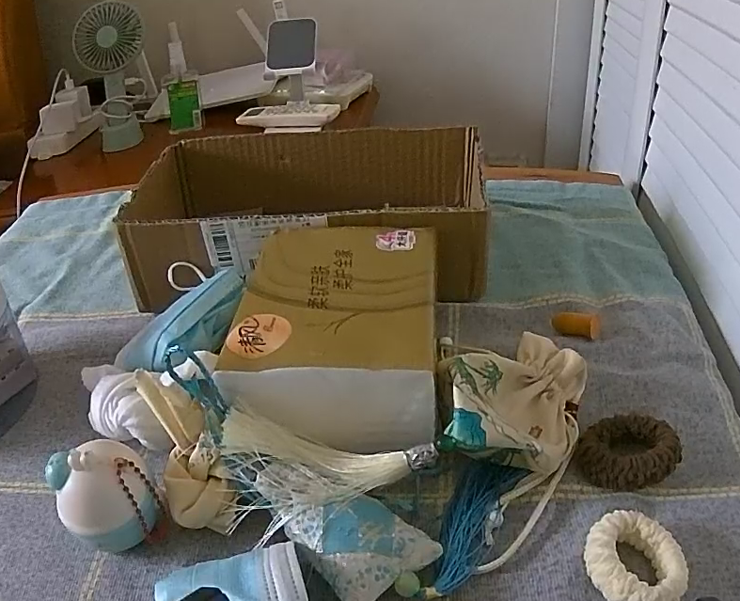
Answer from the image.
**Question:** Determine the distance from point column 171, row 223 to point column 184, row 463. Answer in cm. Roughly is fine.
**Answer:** That's roughly 17 centimetres.

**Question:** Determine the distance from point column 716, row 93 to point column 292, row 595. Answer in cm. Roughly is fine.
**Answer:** That's roughly 41 centimetres.

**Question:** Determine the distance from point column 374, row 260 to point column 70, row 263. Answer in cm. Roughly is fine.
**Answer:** That's roughly 30 centimetres.

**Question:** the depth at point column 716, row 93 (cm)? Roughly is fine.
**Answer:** I'd say 42 centimetres.

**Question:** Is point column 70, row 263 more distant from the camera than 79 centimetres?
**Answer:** no

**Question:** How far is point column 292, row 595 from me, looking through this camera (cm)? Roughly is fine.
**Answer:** 22 centimetres.

